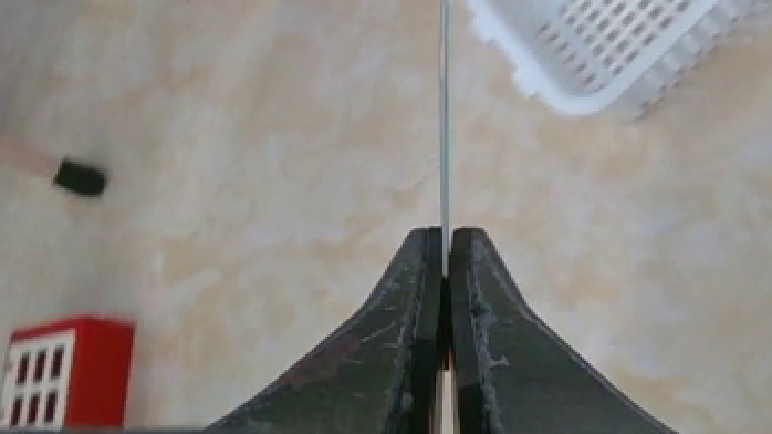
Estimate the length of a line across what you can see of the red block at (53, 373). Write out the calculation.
Actual span ≈ 6.7 cm
Endpoints: (5, 373), (129, 373)
Span in the image = 129 − 5 = 124 px
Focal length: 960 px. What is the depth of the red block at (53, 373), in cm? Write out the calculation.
Distance from the camera = focal length × actual span / span in the image = 960 × 6.7 / 124 = 51.9 cm
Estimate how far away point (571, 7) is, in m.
0.421
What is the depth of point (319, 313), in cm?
44.5
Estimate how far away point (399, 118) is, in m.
0.459
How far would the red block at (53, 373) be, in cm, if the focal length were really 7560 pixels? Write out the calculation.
Distance from the camera = focal length × actual span / span in the image = 7560 × 6.7 / 124 = 408.5 cm
